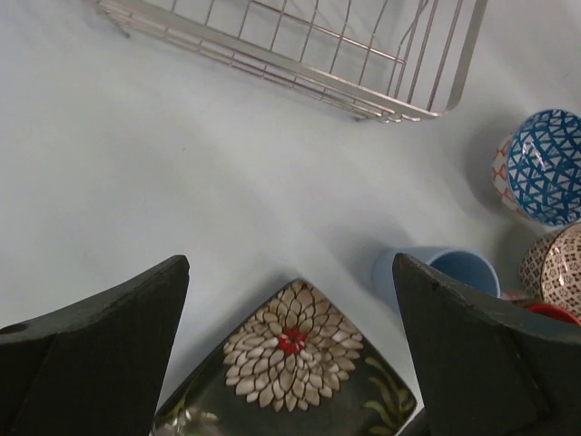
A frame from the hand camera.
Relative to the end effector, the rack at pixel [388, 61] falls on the right.
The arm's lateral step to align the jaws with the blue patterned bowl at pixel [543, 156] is 28.2 centimetres to the right.
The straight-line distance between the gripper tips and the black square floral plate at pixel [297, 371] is 23.5 centimetres.
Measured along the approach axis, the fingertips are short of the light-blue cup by 7.8 centimetres.
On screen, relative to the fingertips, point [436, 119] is higher.
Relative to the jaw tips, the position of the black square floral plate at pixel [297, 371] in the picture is lower.
